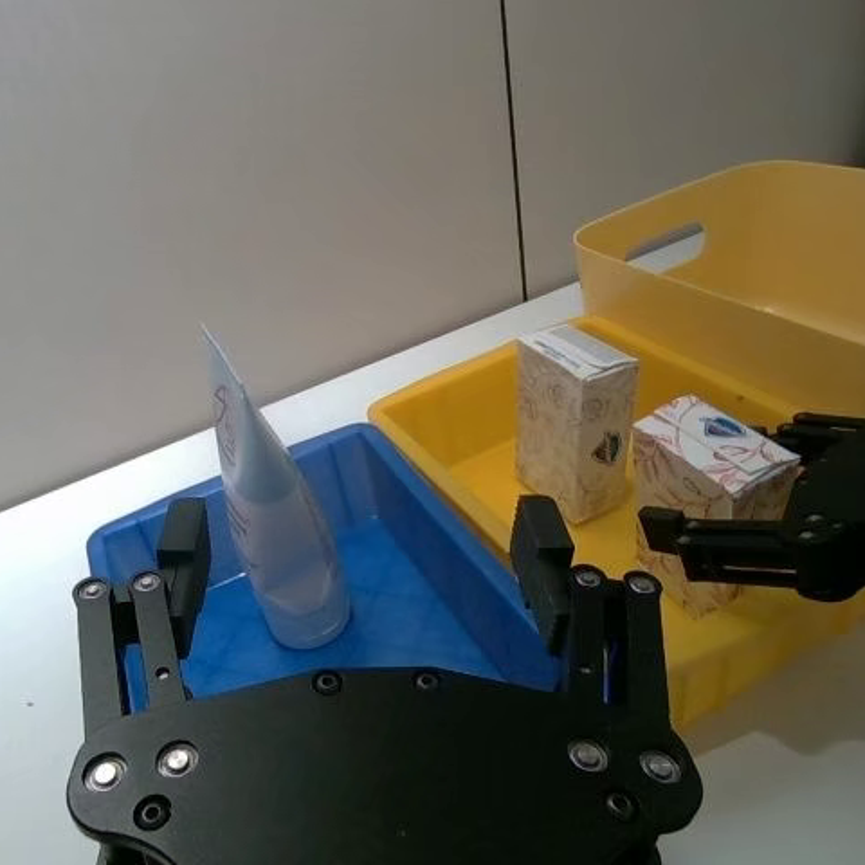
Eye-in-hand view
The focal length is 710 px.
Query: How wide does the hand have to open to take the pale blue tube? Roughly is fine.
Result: 4 centimeters
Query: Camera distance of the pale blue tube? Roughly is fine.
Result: 32 centimeters
